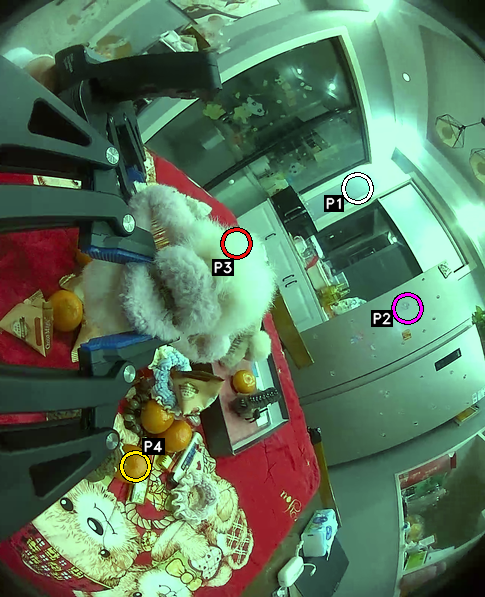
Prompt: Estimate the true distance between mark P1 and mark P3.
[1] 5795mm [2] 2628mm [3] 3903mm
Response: 2

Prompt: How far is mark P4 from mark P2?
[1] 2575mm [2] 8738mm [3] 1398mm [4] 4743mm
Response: 3

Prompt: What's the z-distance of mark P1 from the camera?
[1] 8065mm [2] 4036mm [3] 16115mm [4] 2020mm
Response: 4

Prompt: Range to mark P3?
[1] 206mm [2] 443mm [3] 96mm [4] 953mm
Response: 3

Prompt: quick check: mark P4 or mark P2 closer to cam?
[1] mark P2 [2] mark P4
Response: 2

